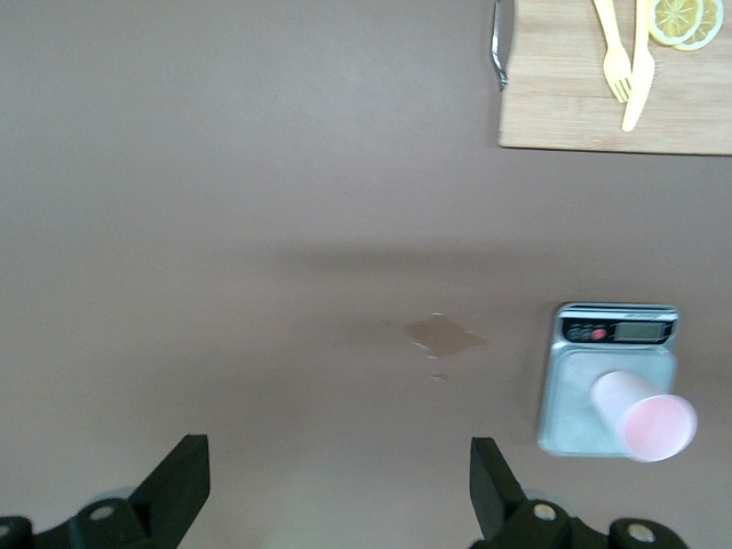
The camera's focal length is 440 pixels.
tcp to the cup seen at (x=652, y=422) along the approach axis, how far Approximately 273 mm.
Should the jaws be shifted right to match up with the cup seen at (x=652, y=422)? yes
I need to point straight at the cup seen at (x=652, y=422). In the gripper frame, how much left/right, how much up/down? 297 mm to the right, 107 mm down.
